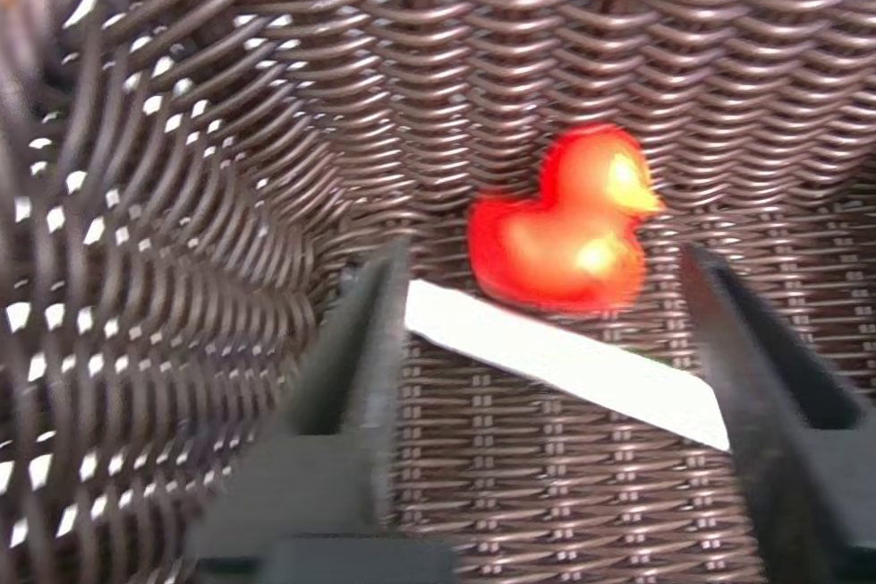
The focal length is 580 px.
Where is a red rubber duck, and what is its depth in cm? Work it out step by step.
Position in the image: (555, 249)
Endpoints: (565, 133), (565, 312)
Size in the image = 312 - 133 = 179 px
Physical size ≈ 4.9 cm
Depth = focal length · physical size / size in the image = 580 · 4.9 / 179 = 15.9 cm
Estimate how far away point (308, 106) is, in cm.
14.4
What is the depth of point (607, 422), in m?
0.179
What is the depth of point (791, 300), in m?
0.188
